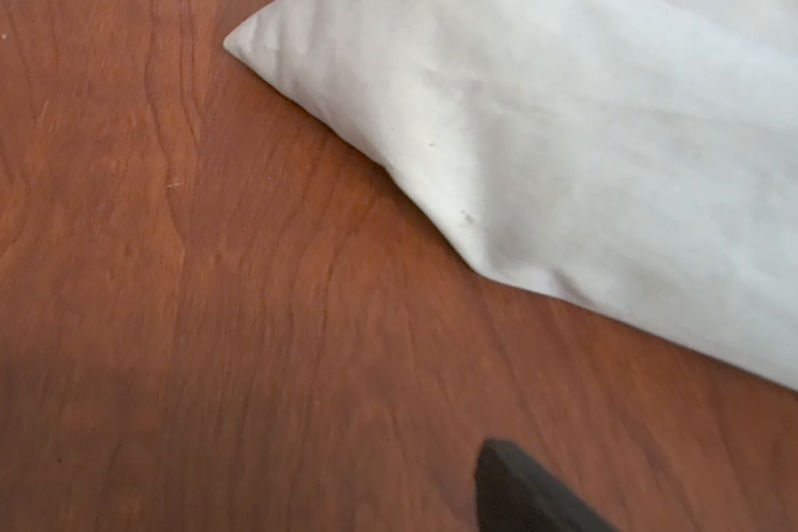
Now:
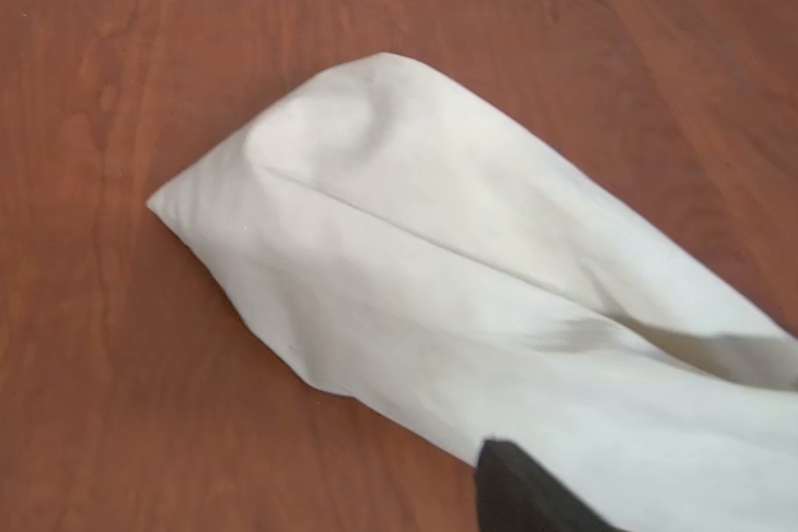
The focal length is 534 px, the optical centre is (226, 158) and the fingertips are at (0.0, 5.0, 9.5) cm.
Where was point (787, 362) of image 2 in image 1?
out of view
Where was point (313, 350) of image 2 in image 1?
[514, 212]
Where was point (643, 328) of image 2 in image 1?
out of view
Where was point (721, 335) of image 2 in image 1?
out of view
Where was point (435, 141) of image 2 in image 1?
out of view
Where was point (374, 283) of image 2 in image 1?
[680, 75]
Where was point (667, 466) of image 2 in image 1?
out of view
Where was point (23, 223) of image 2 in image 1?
[44, 61]
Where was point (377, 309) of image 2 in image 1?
[683, 116]
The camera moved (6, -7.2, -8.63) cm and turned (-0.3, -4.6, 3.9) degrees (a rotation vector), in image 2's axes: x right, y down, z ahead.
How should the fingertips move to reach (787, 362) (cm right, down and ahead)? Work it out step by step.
Match in image 1: out of view, so can't triangulate
Depth ≈ 20.1 cm
Right of the camera ≈ 21.2 cm
Down from the camera ≈ 7.2 cm
Offset = (right, down, depth) − fingertips = (21.2, 7.2, 20.1) − (0.0, 5.0, 9.5) = (21.2, 2.2, 10.6) cm
If I closed now, would that point be between the fingertips? no
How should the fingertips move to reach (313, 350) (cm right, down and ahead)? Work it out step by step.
Match in image 1: (514, 212)
Lens distortion: small
Without the rotation = (514, 212) rotated by (0.3, 4.6, -3.9) degrees = (575, 190)
Parallax in x = 575 − 313 = 262 px
Pixels from centre = 575 − 226 = 349 px
Depth = (focal length × move right − pixels from centre × move ahead) / parallax = (534 × 6 − 349 × (-8.63)) / 262 = (3204 − (-3011.87)) / 262 = 6215.87 / 262 = 23.7 cm
Right of the camera ≈ 3.8 cm
Down from the camera ≈ 7.9 cm
Offset = (right, down, depth) − fingertips = (3.8, 7.9, 23.7) − (0.0, 5.0, 9.5) = (3.8, 2.9, 14.2) cm
If I closed now, would that point be between the fingertips? no
